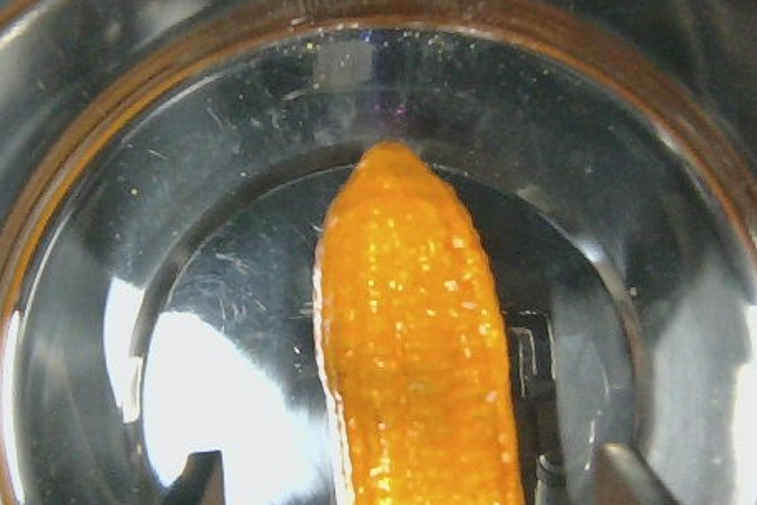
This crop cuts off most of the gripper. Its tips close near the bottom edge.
The distance separating the corn at (409, 326) from the fingertips is 3.5 cm.
